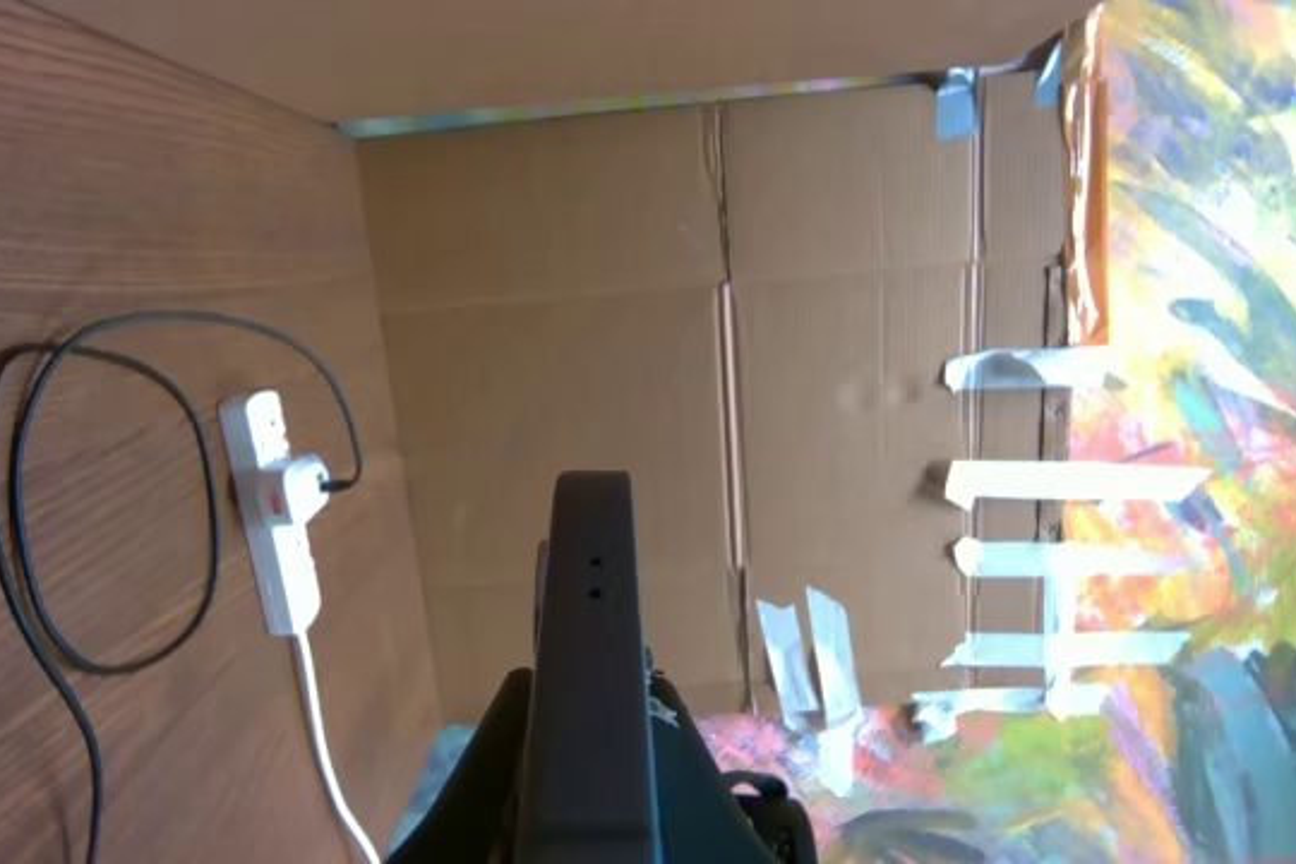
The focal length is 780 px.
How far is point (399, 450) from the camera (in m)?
1.025
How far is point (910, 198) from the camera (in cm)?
92.2
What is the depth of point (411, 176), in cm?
94.8
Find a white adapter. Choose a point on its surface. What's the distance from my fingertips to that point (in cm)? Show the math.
Where the fingertips would meet: at (593, 709), depth: about 9.5 cm
White adapter: at (277, 481), depth: about 61.0 cm
Ahead = object depth - fingertip depth = 61.0 - 9.5 = 51.5 cm
Right of the fingertips: about -25.3 cm
Down from the fingertips: about 0.4 cm
Total distance = sqrt(ahead^2 + right^2 + down^2) = sqrt(51.5^2 + (-25.3)^2 + 0.4^2) = 57.4 cm
